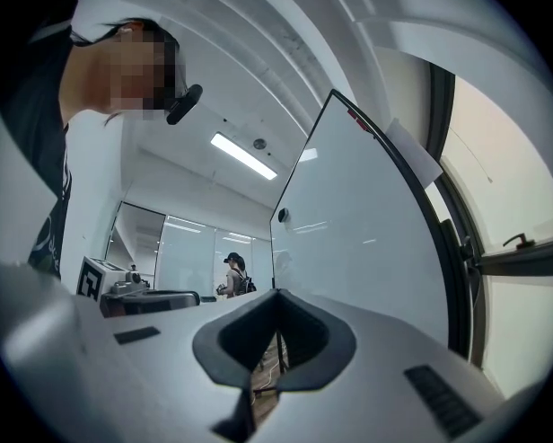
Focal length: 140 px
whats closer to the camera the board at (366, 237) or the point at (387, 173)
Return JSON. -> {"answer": "point at (387, 173)"}
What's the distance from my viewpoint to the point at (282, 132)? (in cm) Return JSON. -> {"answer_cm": 211.2}
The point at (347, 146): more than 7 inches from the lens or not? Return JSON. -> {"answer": true}
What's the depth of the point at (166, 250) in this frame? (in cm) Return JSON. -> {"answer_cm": 202.8}
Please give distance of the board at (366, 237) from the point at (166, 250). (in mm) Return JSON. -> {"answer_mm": 2843}
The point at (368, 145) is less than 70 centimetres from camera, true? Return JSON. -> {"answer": true}
